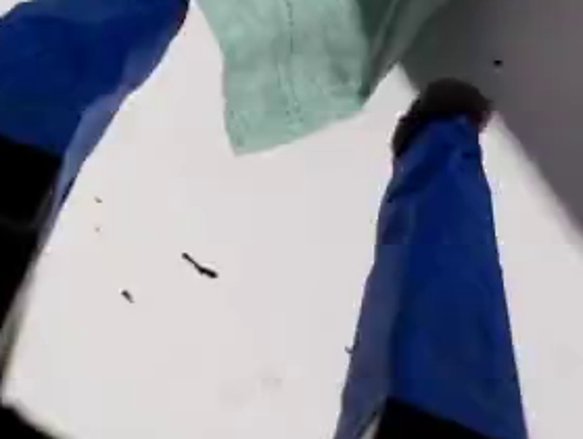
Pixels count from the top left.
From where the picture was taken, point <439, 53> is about 6.3 inches away.
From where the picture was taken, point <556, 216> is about 6.6 inches away.
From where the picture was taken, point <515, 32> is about 6.1 inches away.
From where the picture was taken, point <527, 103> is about 6.3 inches away.
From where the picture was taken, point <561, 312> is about 6.9 inches away.
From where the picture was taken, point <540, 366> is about 7.3 inches away.
